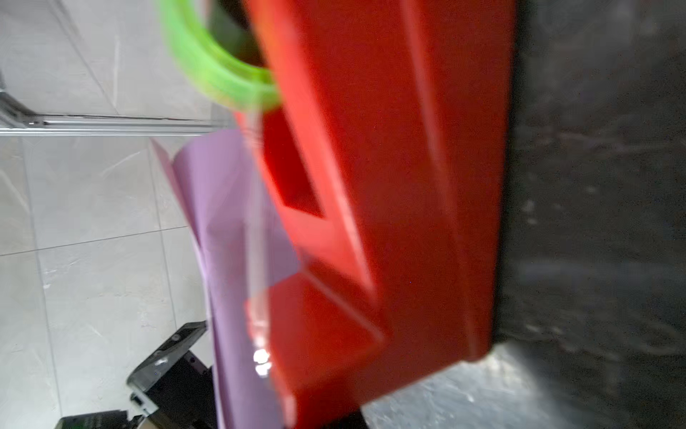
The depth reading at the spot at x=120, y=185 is 66.8 centimetres.
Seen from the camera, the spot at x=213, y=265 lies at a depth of 14.9 centimetres.
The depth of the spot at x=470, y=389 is 8.8 centimetres.
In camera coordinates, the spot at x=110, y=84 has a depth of 52.7 centimetres.
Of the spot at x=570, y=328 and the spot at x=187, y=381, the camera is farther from the spot at x=187, y=381.
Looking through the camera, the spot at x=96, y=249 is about 63.1 centimetres away.
